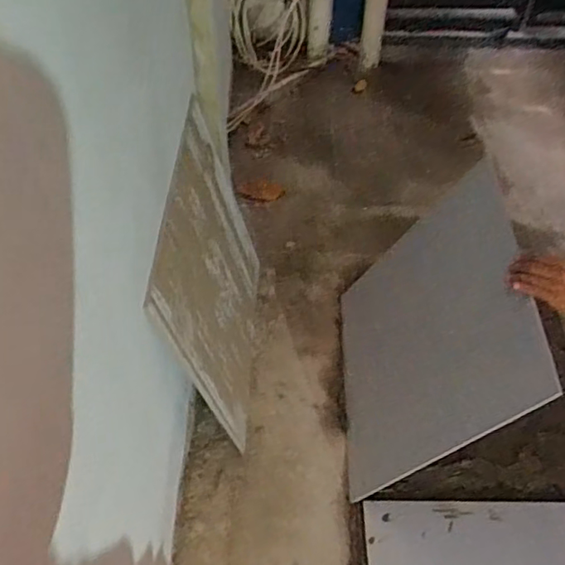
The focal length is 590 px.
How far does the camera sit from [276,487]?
4.464ft

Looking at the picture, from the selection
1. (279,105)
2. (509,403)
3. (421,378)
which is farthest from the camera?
(279,105)

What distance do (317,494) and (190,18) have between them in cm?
108.8

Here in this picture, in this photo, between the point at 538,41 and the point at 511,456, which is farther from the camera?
the point at 538,41

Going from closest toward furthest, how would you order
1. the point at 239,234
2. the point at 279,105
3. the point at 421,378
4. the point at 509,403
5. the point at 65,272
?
the point at 65,272
the point at 509,403
the point at 421,378
the point at 239,234
the point at 279,105

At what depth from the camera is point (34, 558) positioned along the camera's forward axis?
56.9 centimetres

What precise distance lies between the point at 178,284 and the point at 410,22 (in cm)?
194.5

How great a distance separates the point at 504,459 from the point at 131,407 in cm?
92.9

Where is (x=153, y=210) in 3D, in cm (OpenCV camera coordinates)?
(-21.9, -12.3, 100.0)

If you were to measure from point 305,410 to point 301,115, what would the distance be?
1168 millimetres

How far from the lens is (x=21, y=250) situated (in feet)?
1.651

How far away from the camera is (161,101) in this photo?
103.5 cm

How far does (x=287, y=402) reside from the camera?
1.497m

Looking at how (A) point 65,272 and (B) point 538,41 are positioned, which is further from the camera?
(B) point 538,41

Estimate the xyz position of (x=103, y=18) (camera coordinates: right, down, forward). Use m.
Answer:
(-0.248, -0.366, 0.817)

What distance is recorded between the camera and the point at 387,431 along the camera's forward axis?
1352 millimetres

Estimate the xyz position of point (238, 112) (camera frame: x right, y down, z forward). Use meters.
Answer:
(-0.167, -0.640, 2.212)

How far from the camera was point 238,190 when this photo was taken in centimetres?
196.6

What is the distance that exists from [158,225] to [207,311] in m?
0.272

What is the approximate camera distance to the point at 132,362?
3.075 feet

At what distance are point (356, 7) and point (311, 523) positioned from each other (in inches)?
78.71

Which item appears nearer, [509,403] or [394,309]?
[509,403]

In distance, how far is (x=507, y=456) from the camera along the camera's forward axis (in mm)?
1404
